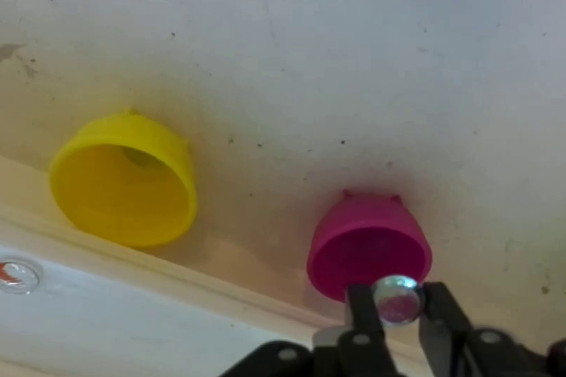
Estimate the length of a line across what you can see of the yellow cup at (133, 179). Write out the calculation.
Actual size ≈ 5.9 cm
Opposite edges: (53, 196), (192, 168)
Apparent size = √((192 - 53)² + (196 - 168)²) = 142 px
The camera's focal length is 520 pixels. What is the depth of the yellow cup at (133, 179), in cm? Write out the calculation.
Depth = focal length · actual size / apparent size = 520 · 5.9 / 142 = 21.6 cm
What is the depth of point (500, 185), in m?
0.256
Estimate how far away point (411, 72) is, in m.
0.213
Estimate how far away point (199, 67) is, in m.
0.210
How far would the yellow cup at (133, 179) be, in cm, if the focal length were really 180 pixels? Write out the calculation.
Depth = focal length · actual size / apparent size = 180 · 5.9 / 142 = 7.5 cm
